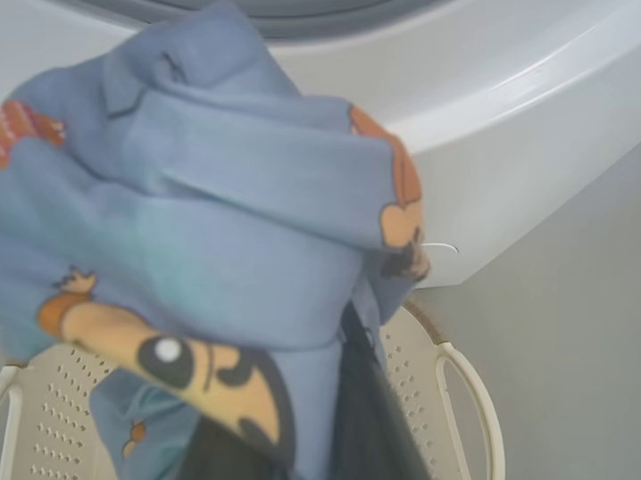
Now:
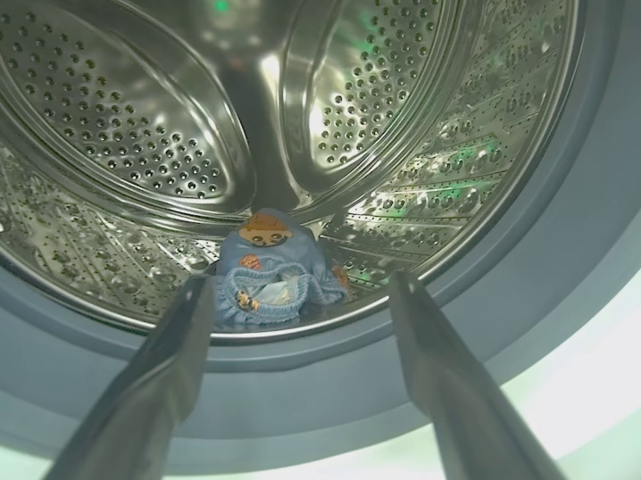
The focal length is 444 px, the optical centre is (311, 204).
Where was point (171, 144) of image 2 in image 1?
out of view
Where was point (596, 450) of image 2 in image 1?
[525, 142]
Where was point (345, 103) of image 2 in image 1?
out of view
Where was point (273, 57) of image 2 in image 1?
out of view
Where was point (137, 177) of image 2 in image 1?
out of view
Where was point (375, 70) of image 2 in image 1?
out of view
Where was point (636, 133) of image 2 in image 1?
out of view
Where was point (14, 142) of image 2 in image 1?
out of view
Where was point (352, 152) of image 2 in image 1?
out of view
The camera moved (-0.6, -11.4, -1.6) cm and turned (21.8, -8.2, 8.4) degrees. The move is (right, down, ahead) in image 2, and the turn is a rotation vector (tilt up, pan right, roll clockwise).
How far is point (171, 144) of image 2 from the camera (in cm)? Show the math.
Same point in image 1: out of view, so can't triangulate
Depth by eye ≈ 45.3 cm
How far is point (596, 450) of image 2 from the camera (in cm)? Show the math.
Same point in image 1: (525, 142)
Lens distortion: too large to triangulate
Depth by eye ≈ 27.1 cm
